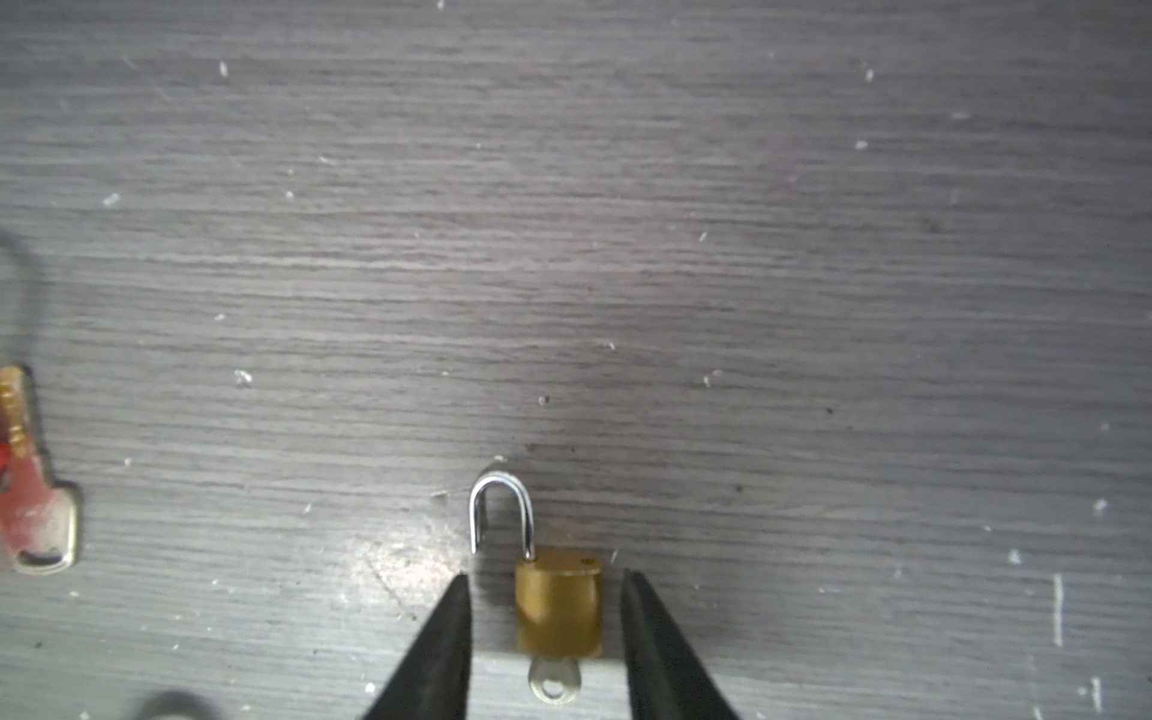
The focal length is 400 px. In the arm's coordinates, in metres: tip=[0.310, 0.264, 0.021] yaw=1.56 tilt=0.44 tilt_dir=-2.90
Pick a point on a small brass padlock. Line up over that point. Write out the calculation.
Small brass padlock: at (559, 601)
Going straight down, the gripper lands at: (545, 594)
Error right in the picture ≈ 0.004 m
Error up in the picture ≈ 0.000 m
Picture right, in the arm's axes = (cos(yaw), sin(yaw)) = (cos(1.56), sin(1.56)) = (0.011, 1.000)
Picture up, in the arm's axes = (-sin(yaw), cos(yaw)) = (-1.000, 0.011)
Move = error right * picture right + error up * picture up = 0.004 * (0.011, 1.000) + 0.000 * (-1.000, 0.011) = (0.000, 0.004) m
Goal = tip + move = (0.310, 0.264) + (0.000, 0.004) = (0.310, 0.268) m
Length of the move = sqrt(0.000^2 + 0.004^2) = 0.004 m
Lined up before moving (within 0.02 m)? 0.004 < 0.02, so yes
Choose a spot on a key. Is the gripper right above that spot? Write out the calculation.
Key: at (553, 682)
Going straight down, the gripper lands at: (545, 594)
Error right in the picture ≈ 0.001 m
Error up in the picture ≈ -0.025 m
Picture right, in the arm's axes = (cos(yaw), sin(yaw)) = (cos(1.56), sin(1.56)) = (0.011, 1.000)
Picture up, in the arm's axes = (-sin(yaw), cos(yaw)) = (-1.000, 0.011)
Move = error right * picture right + error up * picture up = 0.001 * (0.011, 1.000) + (-0.025) * (-1.000, 0.011) = (0.025, 0.001) m
Goal = tip + move = (0.310, 0.264) + (0.025, 0.001) = (0.335, 0.265) m
Length of the move = sqrt(0.025^2 + 0.001^2) = 0.025 m
Lined up (within 0.02 m)? 0.025 >= 0.02, so no
